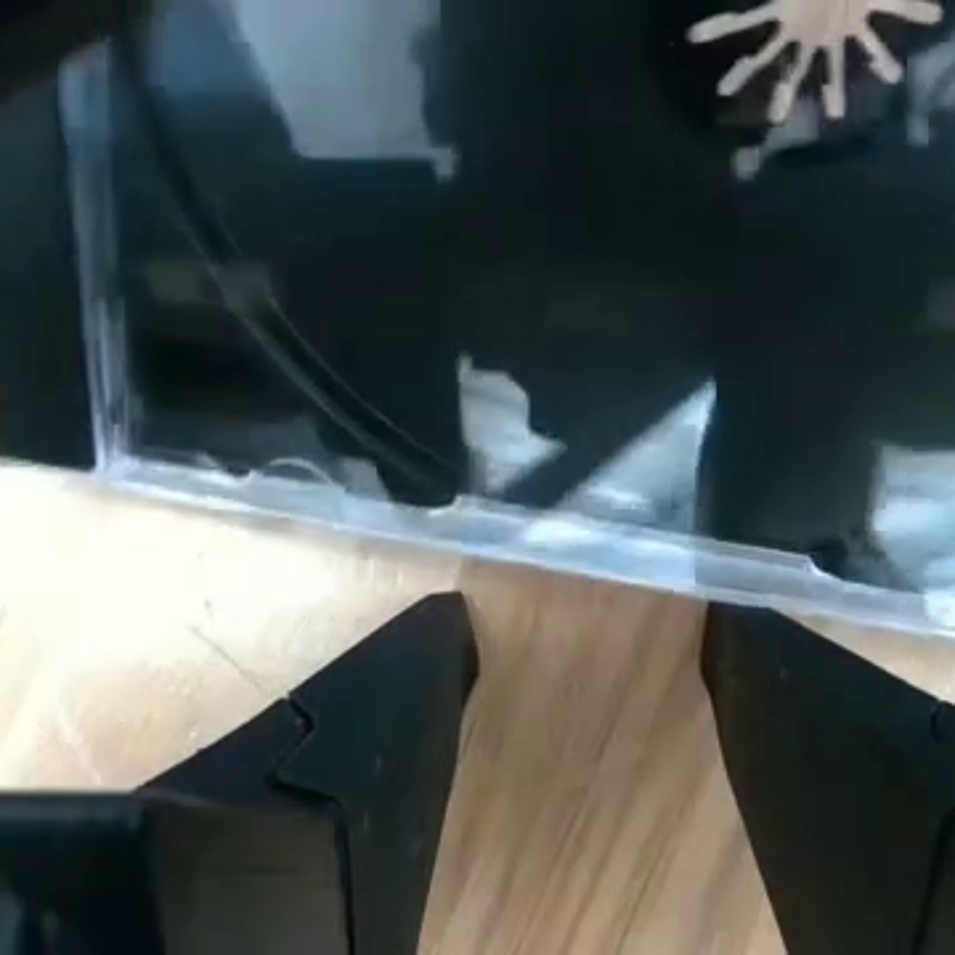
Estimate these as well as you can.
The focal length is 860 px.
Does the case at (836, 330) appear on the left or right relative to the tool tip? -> Right.
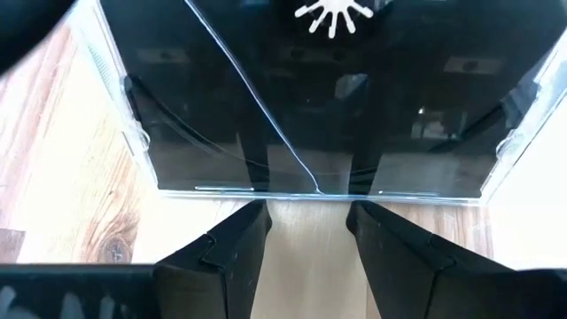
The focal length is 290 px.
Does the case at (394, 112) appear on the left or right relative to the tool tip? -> Right.
